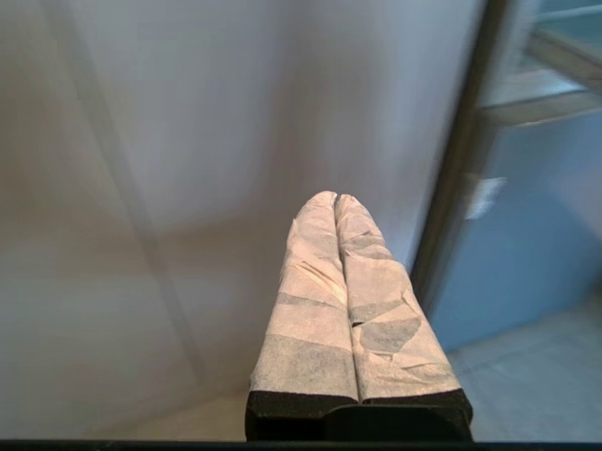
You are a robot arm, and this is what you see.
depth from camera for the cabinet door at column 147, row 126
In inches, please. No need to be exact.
Roughly 19in.
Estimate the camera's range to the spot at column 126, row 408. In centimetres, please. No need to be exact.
Roughly 90cm.
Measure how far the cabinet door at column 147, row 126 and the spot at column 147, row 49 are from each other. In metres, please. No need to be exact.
Roughly 0.09m.
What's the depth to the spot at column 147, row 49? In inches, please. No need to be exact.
Roughly 17in.
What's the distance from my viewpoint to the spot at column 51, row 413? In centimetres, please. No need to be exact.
Roughly 81cm.
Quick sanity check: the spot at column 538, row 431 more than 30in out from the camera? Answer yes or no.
Yes.
